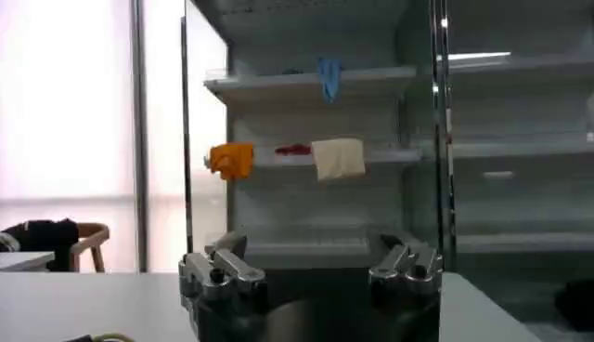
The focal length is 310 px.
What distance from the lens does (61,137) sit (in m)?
2.081

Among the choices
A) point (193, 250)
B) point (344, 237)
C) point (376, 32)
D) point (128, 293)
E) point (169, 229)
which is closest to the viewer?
point (128, 293)

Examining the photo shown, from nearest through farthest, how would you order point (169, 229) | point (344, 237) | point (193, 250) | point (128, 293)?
point (128, 293)
point (193, 250)
point (344, 237)
point (169, 229)

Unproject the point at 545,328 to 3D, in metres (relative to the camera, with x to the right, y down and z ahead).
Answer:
(0.983, 0.607, 1.225)

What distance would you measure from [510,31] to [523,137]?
0.533 m

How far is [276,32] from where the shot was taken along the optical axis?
161.9cm

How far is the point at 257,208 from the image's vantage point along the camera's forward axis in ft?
5.379

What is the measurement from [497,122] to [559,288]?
79.8 centimetres

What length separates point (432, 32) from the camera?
107.9 cm

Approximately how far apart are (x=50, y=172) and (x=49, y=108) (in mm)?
439

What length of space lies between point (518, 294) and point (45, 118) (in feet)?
9.830

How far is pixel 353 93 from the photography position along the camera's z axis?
1459mm

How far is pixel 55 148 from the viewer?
6.852 ft

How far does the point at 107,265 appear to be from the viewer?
204.5cm

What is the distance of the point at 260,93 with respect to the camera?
1.412 meters

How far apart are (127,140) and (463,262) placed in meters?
2.086

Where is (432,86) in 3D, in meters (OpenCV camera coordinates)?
(0.469, -0.319, 1.086)

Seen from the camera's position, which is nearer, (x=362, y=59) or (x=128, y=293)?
(x=128, y=293)

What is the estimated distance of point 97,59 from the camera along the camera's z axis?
2038 mm

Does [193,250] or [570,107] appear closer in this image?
[193,250]

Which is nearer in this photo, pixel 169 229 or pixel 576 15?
pixel 576 15

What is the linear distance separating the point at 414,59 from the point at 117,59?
1.867 metres

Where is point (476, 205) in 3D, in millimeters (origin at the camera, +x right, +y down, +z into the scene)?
(862, 141, 1499)
